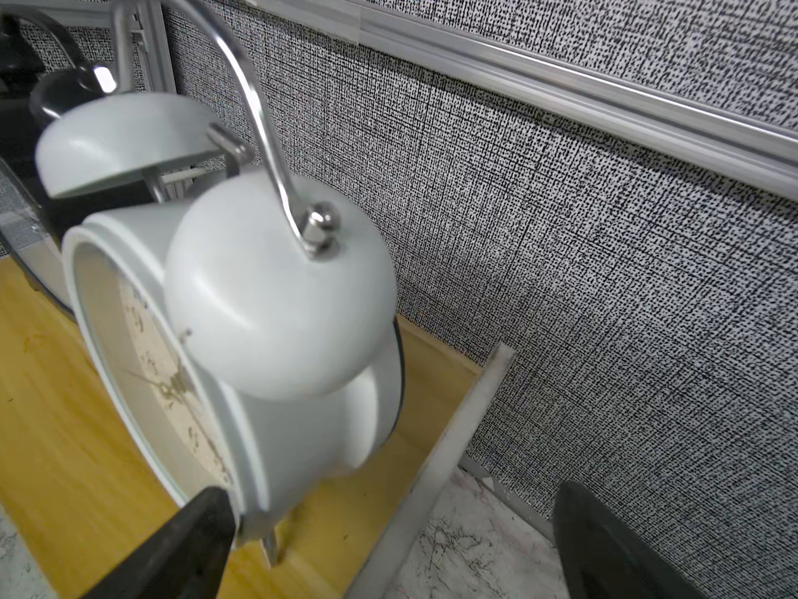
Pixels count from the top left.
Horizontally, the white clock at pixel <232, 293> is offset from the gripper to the left.
